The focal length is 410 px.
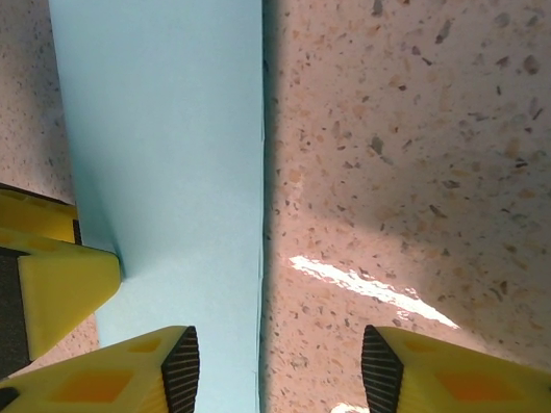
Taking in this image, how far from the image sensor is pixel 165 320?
0.166 metres

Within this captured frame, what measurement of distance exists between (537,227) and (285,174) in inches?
2.51

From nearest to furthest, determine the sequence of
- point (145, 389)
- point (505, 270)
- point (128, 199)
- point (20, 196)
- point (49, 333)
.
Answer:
point (145, 389) < point (505, 270) < point (49, 333) < point (128, 199) < point (20, 196)

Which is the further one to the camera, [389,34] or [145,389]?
[389,34]

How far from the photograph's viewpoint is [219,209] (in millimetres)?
135

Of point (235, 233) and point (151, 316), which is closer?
point (235, 233)

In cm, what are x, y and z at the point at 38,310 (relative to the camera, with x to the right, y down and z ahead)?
(-7.4, 3.2, 12.7)

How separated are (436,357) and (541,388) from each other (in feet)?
0.052

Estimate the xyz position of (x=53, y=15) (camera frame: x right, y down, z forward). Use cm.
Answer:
(-8.2, -7.1, 14.7)

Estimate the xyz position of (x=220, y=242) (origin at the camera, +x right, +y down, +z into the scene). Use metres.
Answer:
(-0.019, 0.012, 0.139)

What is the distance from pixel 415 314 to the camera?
105 mm

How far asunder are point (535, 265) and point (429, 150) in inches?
1.27

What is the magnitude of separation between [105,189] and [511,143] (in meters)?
0.138

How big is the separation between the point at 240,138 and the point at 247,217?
0.025 metres

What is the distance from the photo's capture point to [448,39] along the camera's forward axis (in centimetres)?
8.3

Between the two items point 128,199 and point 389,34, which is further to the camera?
point 128,199

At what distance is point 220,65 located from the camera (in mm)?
119

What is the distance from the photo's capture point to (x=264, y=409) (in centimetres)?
15.7

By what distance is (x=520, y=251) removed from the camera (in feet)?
0.279

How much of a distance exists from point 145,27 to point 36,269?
0.083 m

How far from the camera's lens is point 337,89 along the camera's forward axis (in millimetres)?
101

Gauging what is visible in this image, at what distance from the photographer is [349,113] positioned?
10.1cm

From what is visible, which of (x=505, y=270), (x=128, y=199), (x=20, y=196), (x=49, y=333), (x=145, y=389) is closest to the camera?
(x=145, y=389)
